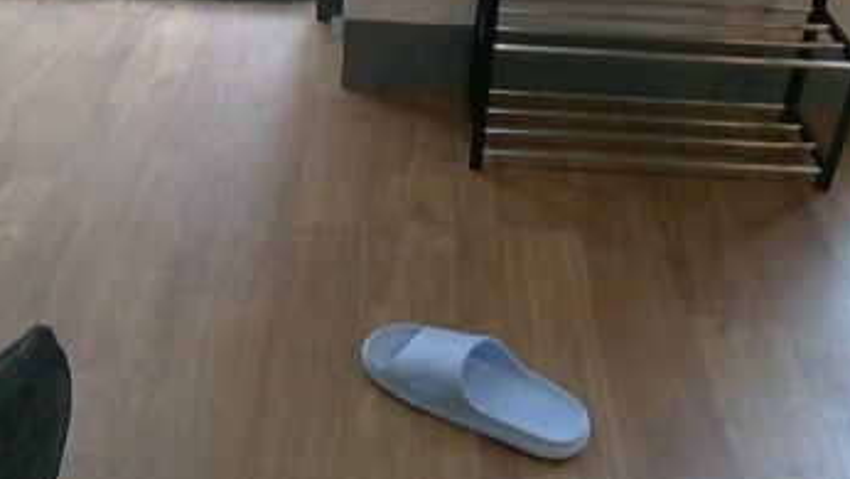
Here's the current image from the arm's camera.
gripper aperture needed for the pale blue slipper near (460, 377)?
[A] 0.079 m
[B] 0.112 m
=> A
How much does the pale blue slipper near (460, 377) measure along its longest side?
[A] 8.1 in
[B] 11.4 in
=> A
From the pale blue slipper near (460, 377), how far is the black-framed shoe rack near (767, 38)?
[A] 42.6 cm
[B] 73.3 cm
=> B
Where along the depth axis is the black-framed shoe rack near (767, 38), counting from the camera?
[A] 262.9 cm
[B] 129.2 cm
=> B
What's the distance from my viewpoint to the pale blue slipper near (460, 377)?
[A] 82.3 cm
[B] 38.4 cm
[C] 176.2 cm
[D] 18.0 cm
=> A
